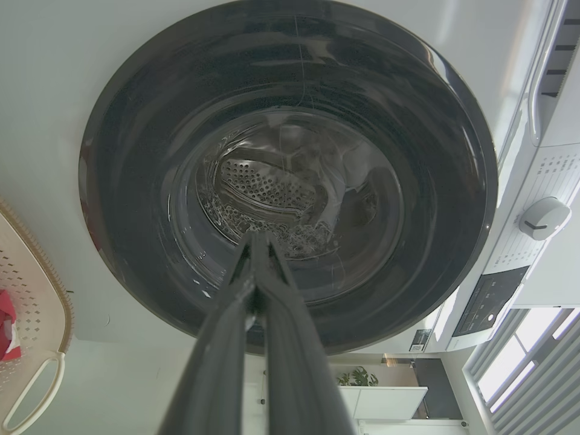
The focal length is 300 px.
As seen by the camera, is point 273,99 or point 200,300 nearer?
point 273,99

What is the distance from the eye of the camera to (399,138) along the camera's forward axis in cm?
32.4

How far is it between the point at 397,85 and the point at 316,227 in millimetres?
207

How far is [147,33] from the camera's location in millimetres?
281

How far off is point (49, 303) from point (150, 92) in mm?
341

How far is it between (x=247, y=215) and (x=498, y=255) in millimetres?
381

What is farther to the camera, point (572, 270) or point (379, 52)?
point (572, 270)

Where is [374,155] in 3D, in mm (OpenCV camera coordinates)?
(95, -70, 349)

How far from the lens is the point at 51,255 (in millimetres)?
416

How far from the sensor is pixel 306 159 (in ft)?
1.224

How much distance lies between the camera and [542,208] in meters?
0.417

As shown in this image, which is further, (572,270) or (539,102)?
(572,270)

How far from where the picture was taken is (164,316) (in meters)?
0.442

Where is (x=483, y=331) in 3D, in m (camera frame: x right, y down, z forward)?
(0.373, 0.221, 0.596)

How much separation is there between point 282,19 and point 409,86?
133 millimetres

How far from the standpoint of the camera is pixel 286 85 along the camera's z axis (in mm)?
302

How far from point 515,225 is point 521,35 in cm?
24.5

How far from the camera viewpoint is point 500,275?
19.52 inches

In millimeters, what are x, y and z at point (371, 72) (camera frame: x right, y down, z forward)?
(76, -135, 289)

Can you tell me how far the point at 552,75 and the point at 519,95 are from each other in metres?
0.039

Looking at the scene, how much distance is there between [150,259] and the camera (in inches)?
15.55
